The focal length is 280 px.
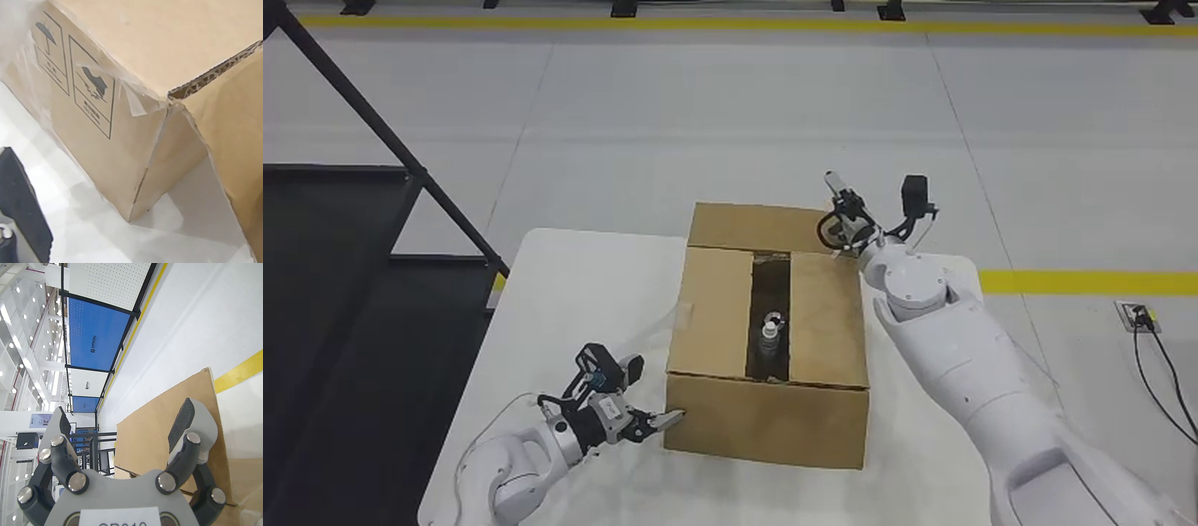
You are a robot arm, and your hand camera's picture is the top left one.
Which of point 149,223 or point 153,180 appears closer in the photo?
point 153,180

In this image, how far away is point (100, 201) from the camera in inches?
9.56

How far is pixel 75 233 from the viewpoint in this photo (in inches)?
8.86

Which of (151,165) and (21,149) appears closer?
(151,165)

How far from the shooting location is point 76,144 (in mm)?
218

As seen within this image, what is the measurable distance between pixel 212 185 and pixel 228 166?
0.168 meters

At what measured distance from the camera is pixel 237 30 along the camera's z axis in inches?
5.27

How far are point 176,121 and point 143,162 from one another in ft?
0.112

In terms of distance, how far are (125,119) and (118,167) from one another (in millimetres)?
50

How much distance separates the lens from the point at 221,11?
14.1 centimetres

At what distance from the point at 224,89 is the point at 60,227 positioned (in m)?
0.183

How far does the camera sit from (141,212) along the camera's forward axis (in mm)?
230

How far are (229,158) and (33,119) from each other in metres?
0.226

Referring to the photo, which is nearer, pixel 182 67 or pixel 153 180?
pixel 182 67

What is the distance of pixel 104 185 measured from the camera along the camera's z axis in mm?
223

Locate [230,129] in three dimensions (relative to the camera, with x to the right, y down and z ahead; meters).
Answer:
(0.039, -0.001, 0.106)

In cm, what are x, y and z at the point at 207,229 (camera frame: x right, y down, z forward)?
(6.9, 8.9, 23.7)

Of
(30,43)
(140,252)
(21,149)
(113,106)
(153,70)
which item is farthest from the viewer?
(21,149)

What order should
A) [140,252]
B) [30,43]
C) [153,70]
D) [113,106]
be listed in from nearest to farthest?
[153,70], [113,106], [30,43], [140,252]

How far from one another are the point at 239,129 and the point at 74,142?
144mm

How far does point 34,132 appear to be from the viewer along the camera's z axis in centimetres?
27.5

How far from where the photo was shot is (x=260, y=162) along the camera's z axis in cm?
11.4

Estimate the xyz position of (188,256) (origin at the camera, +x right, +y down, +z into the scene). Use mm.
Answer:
(49, 108, 223)
